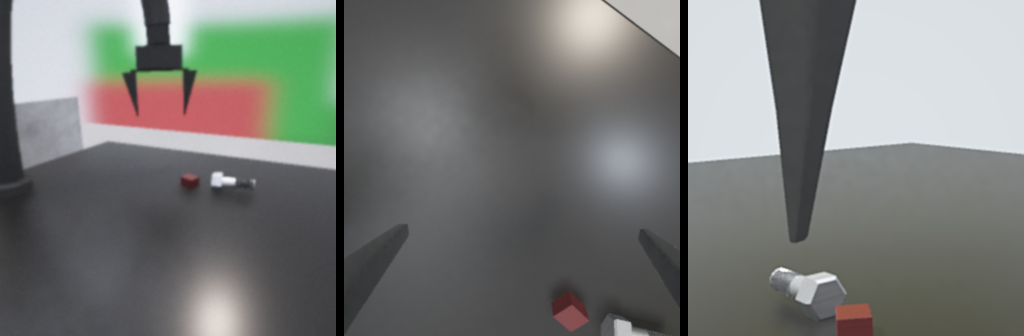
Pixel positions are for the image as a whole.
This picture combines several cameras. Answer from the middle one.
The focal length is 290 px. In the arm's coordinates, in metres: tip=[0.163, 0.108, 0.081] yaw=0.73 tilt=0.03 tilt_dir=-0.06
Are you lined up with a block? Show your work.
Block: at (569, 311)
Spot straight below the gripper: (521, 157)
Offset right in the image ≈ 0.049 m
Offset up in the image ≈ -0.151 m
Image right, in the arm's axes = (cos(yaw), sin(yaw)) = (cos(0.73), sin(0.73)) = (0.745, 0.667)
Image up, in the arm's axes = (-sin(yaw), cos(yaw)) = (-0.667, 0.745)
Move = offset right × image right + offset up × image up = 0.049 × (0.745, 0.667) + (-0.151) × (-0.667, 0.745) = (0.137, -0.080) m
Goal = tip + move = (0.163, 0.108) + (0.137, -0.080) = (0.300, 0.028) m
Length of the move = √(0.137² + (-0.080)²) = 0.159 m
Lined up (within 0.02 m)? 0.159 ≥ 0.02, so no
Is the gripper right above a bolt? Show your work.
Bolt: at (628, 335)
Spot straight below the gripper: (521, 157)
Offset right in the image ≈ 0.108 m
Offset up in the image ≈ -0.175 m
Image right, in the arm's axes = (cos(yaw), sin(yaw)) = (cos(0.73), sin(0.73)) = (0.745, 0.667)
Image up, in the arm's axes = (-sin(yaw), cos(yaw)) = (-0.667, 0.745)
Move = offset right × image right + offset up × image up = 0.108 × (0.745, 0.667) + (-0.175) × (-0.667, 0.745) = (0.197, -0.058) m
Goal = tip + move = (0.163, 0.108) + (0.197, -0.058) = (0.360, 0.050) m
Length of the move = √(0.197² + (-0.058)²) = 0.205 m
Lined up (within 0.02 m)? 0.205 ≥ 0.02, so no
